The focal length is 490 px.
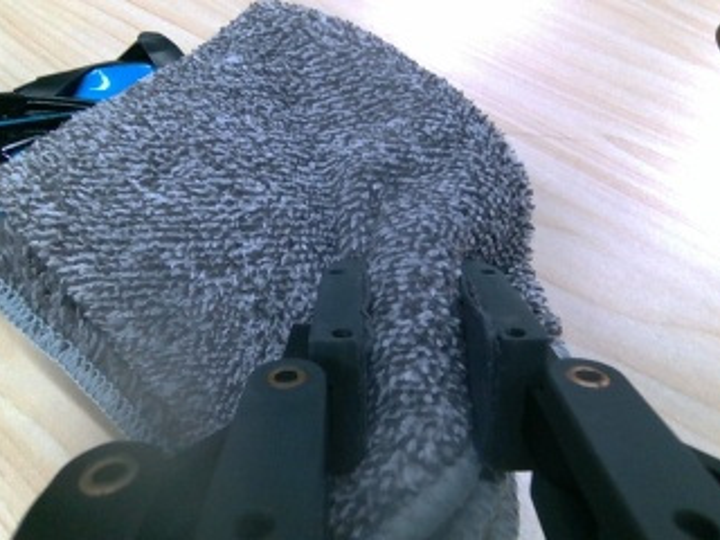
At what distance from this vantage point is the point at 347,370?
0.071m

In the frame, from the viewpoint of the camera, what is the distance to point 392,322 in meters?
0.085

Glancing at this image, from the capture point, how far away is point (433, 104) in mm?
128

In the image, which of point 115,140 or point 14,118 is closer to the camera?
point 115,140

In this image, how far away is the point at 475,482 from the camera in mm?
75

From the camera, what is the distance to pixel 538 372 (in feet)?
0.233

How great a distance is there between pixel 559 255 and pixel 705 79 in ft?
0.369

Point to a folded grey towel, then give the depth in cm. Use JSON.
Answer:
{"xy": [248, 212], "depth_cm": 10.4}

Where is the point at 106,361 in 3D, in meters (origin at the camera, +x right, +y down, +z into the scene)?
(-0.049, 0.018, 0.094)

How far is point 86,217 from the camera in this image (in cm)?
9.9

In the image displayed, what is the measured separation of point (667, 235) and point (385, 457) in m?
0.139

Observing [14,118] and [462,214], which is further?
[14,118]

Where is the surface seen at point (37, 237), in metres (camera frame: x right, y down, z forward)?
(-0.063, -0.006, 0.095)

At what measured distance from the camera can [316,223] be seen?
10.8 cm

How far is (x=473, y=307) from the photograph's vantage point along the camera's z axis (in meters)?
0.082

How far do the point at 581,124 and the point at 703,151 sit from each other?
0.044m

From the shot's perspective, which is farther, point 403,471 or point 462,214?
point 462,214
